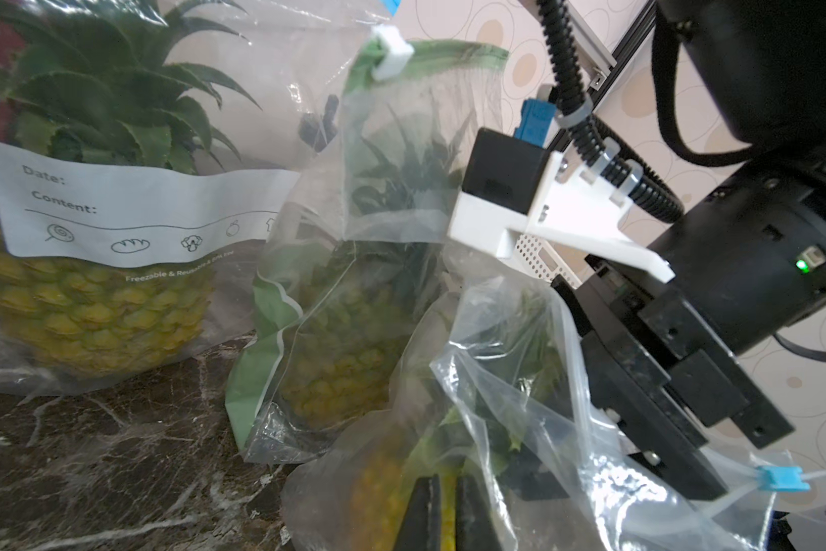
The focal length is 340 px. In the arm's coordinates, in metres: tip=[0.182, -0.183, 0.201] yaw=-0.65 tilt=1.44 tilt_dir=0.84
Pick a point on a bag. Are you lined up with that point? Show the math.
Bag: pixel (153, 112)
Spot straight below the gripper: (444, 494)
Offset right in the image ≈ -0.147 m
Offset up in the image ≈ 0.119 m
Image right, in the arm's axes = (cos(yaw), sin(yaw)) = (cos(-0.65), sin(-0.65)) = (0.796, -0.605)
Image up, in the arm's axes = (-sin(yaw), cos(yaw)) = (0.605, 0.796)
Move = offset right * image right + offset up * image up = -0.147 * (0.796, -0.605) + 0.119 * (0.605, 0.796) = (-0.045, 0.184) m
Goal = tip + move = (0.182, -0.183) + (-0.045, 0.184) = (0.137, 0.001) m
Distance to move = sqrt((-0.045)^2 + 0.184^2) = 0.189 m
Lined up (within 0.02 m)? 0.189 >= 0.02, so no
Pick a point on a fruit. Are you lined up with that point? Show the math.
Fruit: pixel (93, 91)
Spot straight below the gripper: (444, 494)
Offset right in the image ≈ -0.162 m
Offset up in the image ≈ 0.108 m
Image right, in the arm's axes = (cos(yaw), sin(yaw)) = (cos(-0.65), sin(-0.65)) = (0.796, -0.605)
Image up, in the arm's axes = (-sin(yaw), cos(yaw)) = (0.605, 0.796)
Move = offset right * image right + offset up * image up = -0.162 * (0.796, -0.605) + 0.108 * (0.605, 0.796) = (-0.064, 0.184) m
Goal = tip + move = (0.182, -0.183) + (-0.064, 0.184) = (0.118, 0.001) m
Distance to move = sqrt((-0.064)^2 + 0.184^2) = 0.195 m
Lined up (within 0.02 m)? 0.195 >= 0.02, so no
